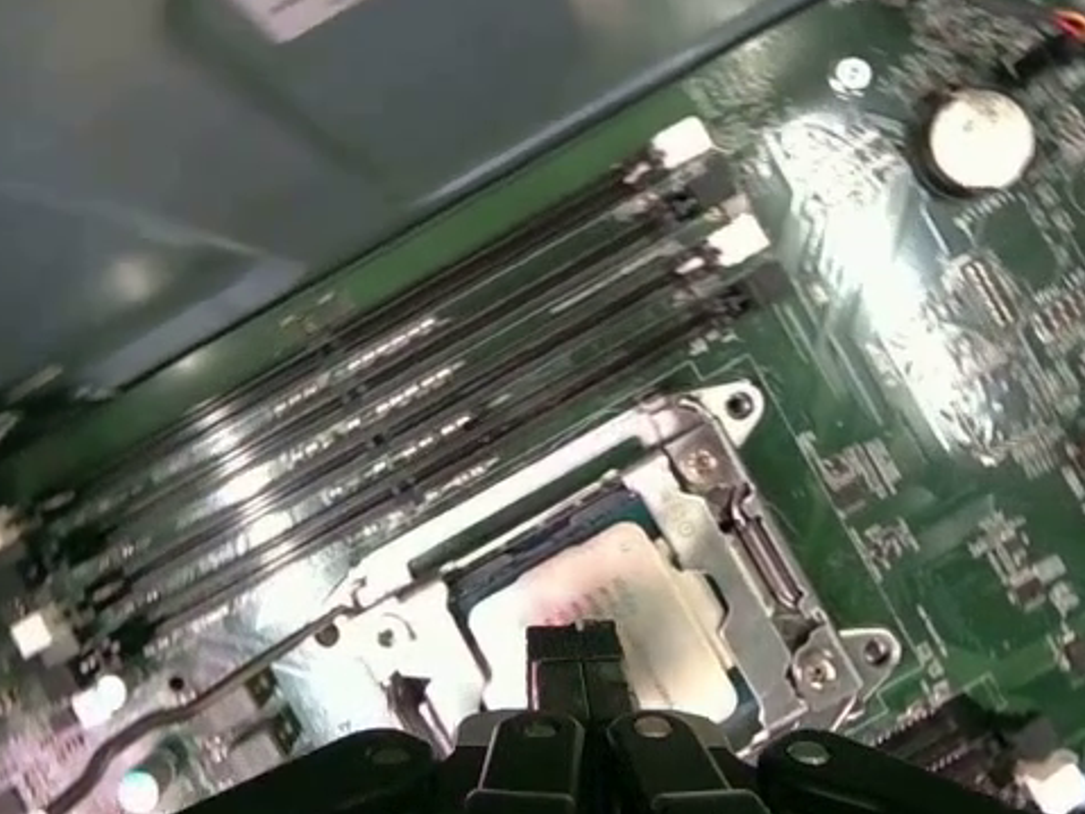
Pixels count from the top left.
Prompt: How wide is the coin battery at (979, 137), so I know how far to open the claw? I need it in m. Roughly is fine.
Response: 0.02m

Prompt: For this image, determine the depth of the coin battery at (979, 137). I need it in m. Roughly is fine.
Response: 0.17m

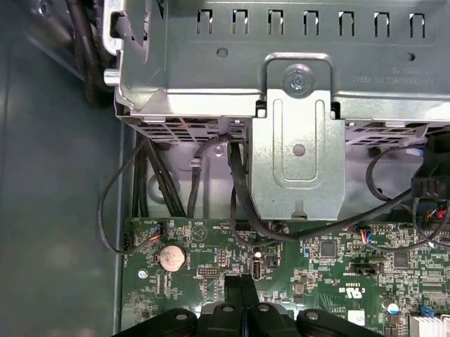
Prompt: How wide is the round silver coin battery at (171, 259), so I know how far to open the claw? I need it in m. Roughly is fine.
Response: 0.02m

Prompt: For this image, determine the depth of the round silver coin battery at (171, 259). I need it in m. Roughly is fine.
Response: 0.21m

